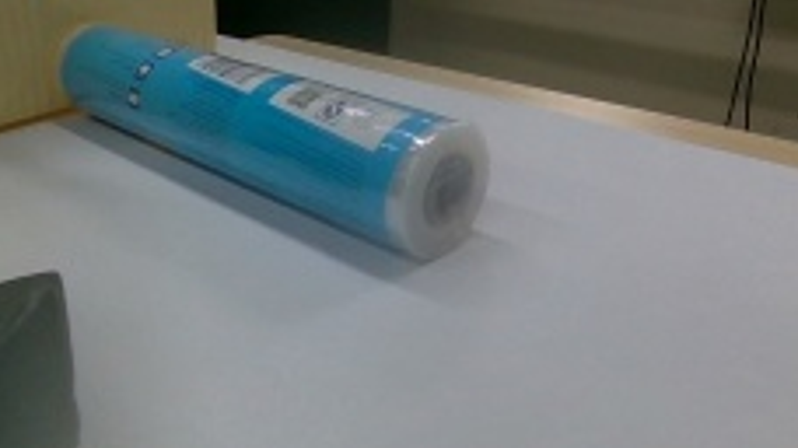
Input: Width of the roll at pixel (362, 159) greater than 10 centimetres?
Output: no
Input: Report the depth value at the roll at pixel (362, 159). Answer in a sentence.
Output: The distance from the camera to the roll at pixel (362, 159) is 31.2 centimetres.
